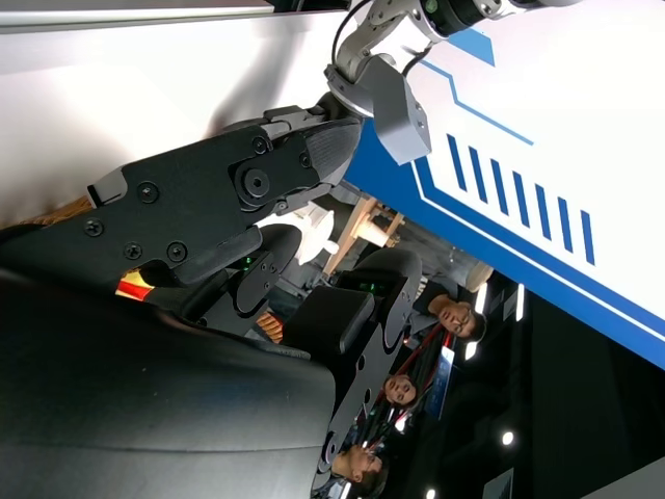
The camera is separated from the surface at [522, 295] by 4633 mm.
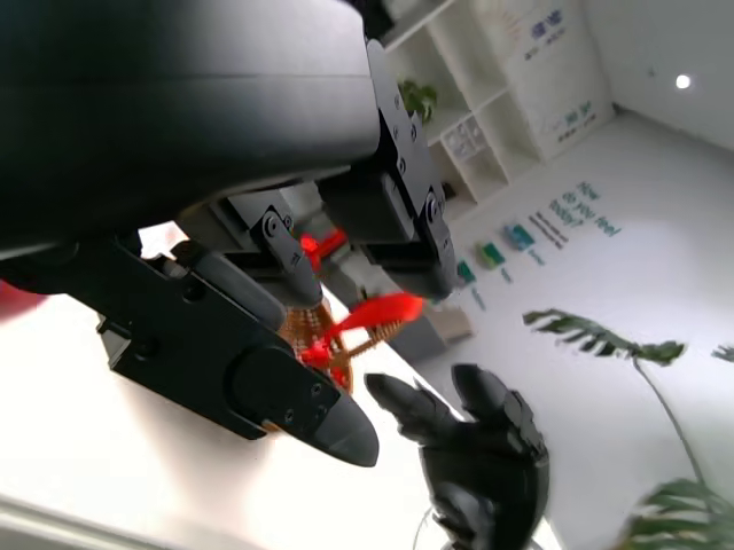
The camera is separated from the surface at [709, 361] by 2440 mm.
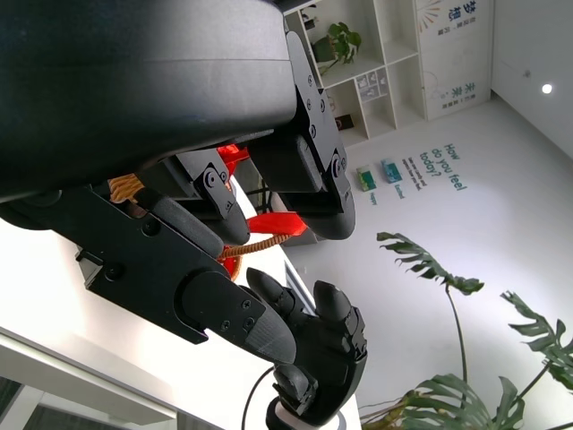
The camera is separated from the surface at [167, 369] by 375 mm.
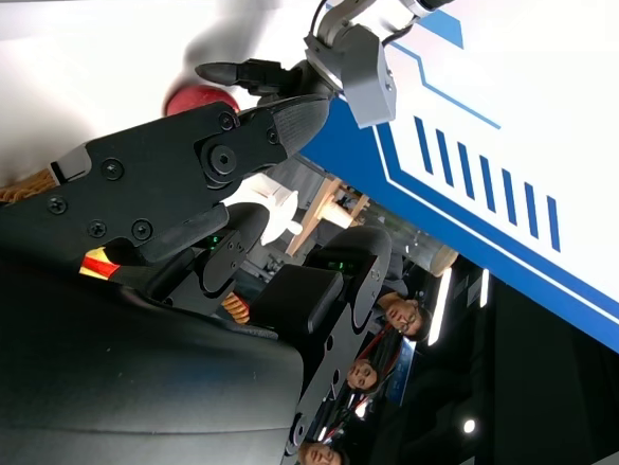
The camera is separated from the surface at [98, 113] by 308 mm.
